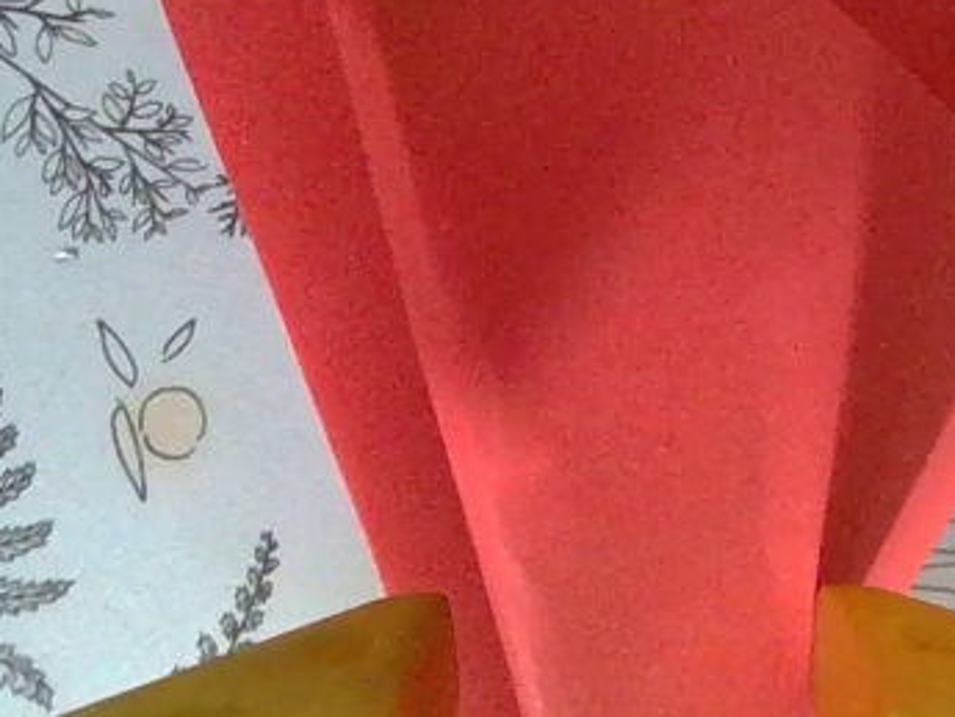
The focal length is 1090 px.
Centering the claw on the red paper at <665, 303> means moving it 0.2 cm right and 3.1 cm up.
